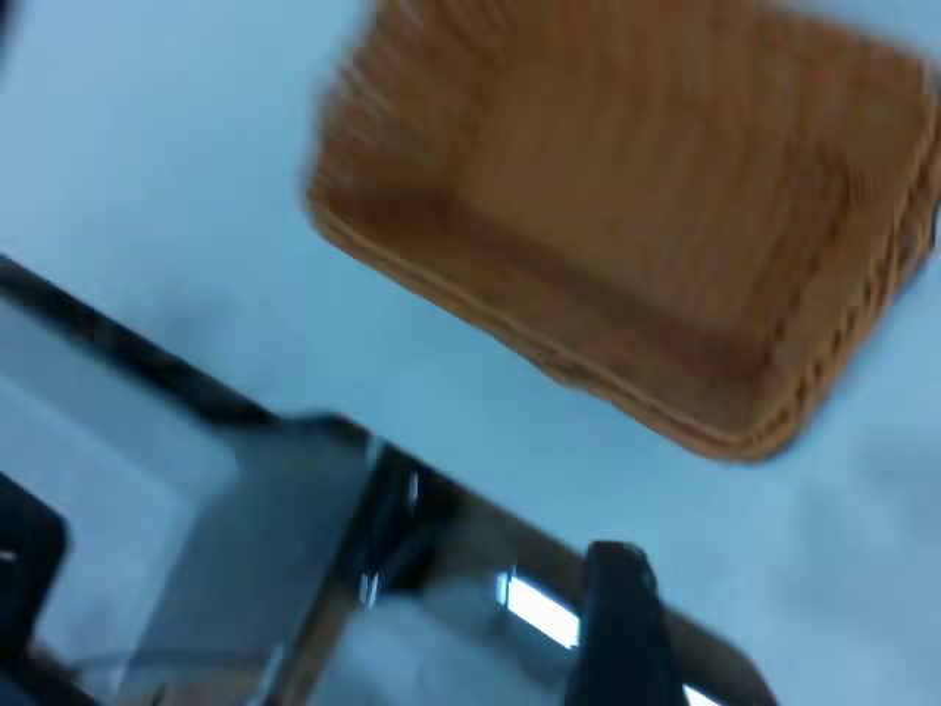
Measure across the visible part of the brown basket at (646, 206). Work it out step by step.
True size: about 32.5 cm
Edges: (371, 26), (892, 299)
Size in pixels = sqrt((892 - 371)^2 + (299 - 26)^2) = 588 px
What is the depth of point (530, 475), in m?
0.60
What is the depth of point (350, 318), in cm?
66.8
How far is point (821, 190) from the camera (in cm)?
53.0
